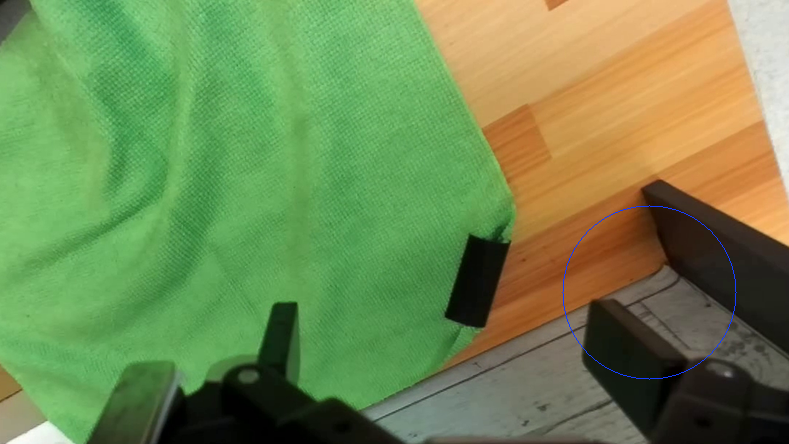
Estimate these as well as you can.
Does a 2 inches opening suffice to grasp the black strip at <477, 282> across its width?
yes
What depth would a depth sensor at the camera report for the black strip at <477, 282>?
10.9 inches
